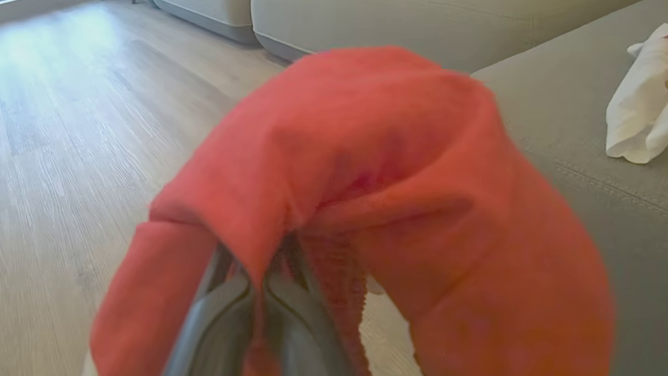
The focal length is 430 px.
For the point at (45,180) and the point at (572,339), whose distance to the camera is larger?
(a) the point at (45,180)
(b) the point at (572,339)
a
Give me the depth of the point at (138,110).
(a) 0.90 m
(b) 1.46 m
b
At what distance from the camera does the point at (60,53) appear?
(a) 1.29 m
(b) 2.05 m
b
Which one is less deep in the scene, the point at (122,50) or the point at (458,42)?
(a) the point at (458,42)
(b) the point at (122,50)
a
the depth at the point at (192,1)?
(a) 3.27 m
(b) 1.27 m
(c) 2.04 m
c
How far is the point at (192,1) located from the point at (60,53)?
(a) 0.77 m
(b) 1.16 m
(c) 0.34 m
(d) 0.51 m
a
